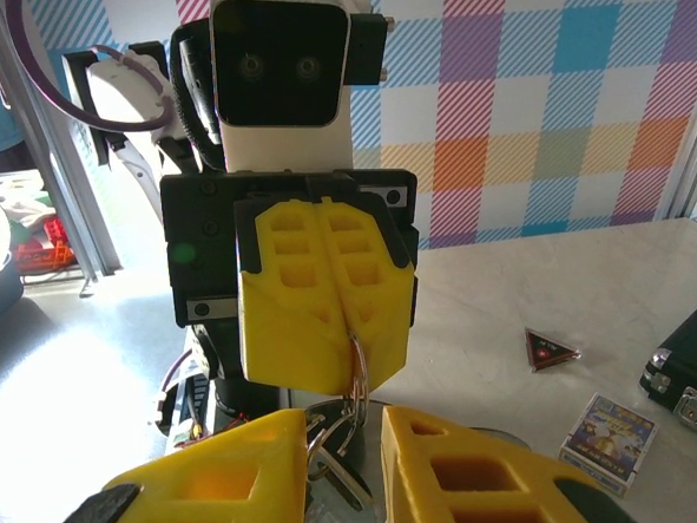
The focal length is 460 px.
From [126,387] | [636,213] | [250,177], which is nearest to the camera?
[250,177]

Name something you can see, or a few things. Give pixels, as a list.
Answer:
- keyring [359, 358]

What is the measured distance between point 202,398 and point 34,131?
423 mm

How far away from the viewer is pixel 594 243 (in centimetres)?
76.2

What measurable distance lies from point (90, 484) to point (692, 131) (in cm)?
100.1

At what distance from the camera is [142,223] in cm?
72.0

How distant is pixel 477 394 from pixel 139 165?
0.43m

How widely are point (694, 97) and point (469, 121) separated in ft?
1.25

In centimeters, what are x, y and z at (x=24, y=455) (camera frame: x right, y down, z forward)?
(-33.8, 20.1, 46.9)

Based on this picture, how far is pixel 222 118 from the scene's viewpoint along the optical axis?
16.2cm

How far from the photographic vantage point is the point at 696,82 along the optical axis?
74.7 cm

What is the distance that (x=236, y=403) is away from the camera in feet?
1.55

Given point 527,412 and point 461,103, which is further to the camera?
point 461,103

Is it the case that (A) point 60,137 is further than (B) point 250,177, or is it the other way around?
(A) point 60,137

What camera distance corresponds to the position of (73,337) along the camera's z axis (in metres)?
0.62

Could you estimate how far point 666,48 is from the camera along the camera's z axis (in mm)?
708

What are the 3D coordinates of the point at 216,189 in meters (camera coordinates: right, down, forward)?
(-0.046, -0.025, 0.161)

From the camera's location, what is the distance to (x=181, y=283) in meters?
0.17
